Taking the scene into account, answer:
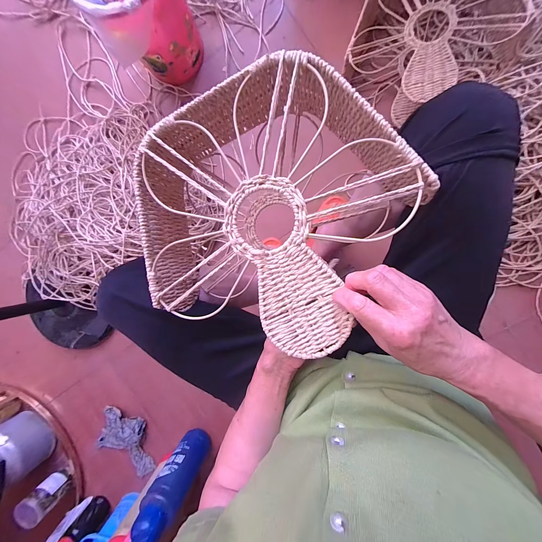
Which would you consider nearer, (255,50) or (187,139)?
(187,139)

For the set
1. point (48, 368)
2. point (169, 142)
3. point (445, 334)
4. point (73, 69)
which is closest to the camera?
point (445, 334)

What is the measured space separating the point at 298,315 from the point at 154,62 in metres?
0.794

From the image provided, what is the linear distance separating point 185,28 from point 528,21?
0.781m

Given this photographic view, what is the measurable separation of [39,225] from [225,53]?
78.0 cm

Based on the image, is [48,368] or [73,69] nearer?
[73,69]

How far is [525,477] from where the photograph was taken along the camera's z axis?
10.32 inches

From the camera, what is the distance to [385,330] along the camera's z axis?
216mm

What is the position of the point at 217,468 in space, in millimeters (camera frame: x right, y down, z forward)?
(-76, 282, 332)

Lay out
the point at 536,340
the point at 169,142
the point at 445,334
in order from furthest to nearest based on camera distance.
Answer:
the point at 536,340 > the point at 169,142 > the point at 445,334

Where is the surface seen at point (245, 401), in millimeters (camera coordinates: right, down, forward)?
(-36, 189, 335)

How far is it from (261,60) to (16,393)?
1.293m

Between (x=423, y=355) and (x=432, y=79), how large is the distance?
2.085 ft

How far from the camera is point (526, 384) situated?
215mm

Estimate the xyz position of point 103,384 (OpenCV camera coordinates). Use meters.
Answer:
(-0.611, 0.415, 0.849)

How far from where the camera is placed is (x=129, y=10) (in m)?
0.497

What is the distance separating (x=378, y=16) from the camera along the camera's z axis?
0.626m

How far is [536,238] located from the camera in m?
0.602

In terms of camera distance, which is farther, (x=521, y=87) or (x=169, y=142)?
(x=521, y=87)

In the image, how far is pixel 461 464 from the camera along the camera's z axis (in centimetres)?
23.2

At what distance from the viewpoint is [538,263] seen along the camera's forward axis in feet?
2.077

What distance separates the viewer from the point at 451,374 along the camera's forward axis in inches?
8.90

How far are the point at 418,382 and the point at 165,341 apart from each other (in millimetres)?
353
